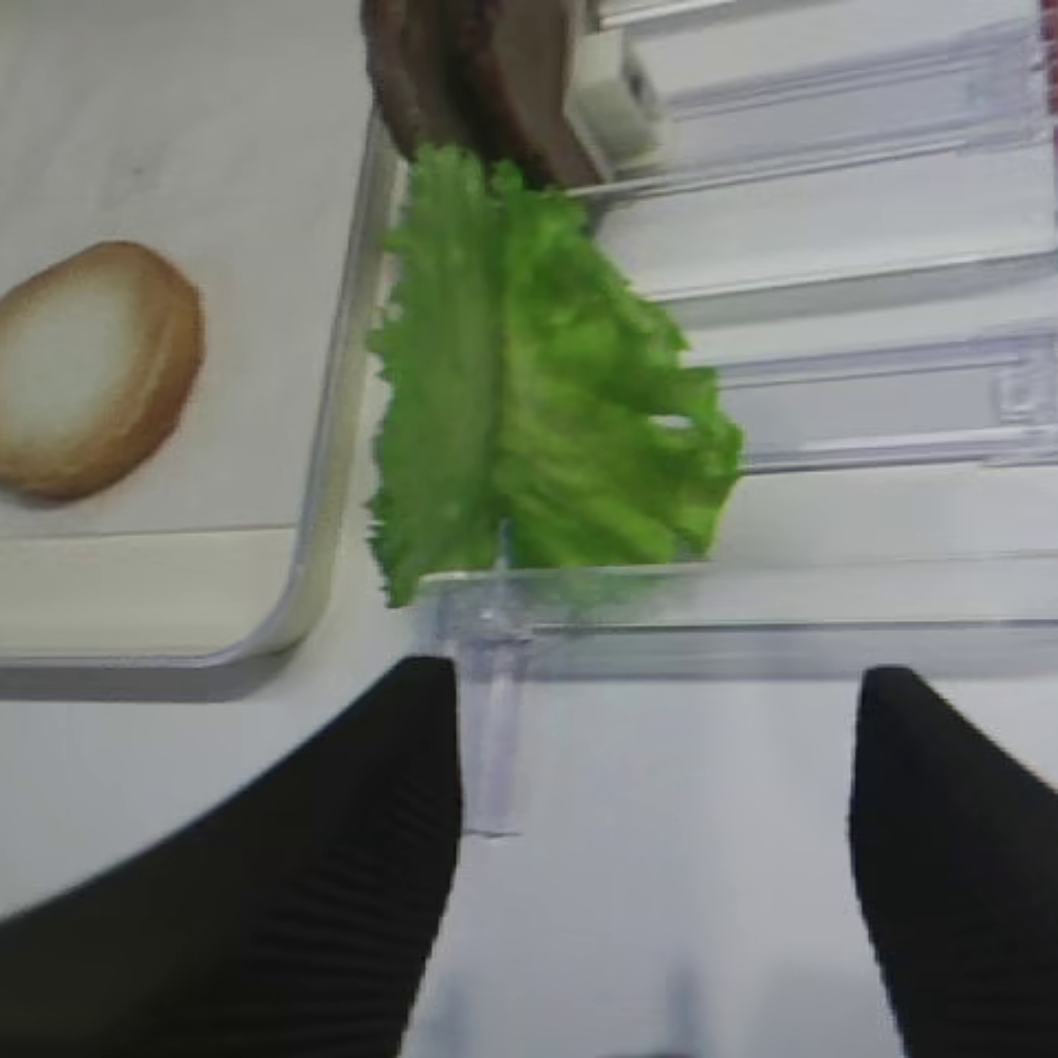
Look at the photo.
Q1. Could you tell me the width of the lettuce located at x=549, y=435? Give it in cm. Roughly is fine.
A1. Approx. 7 centimeters

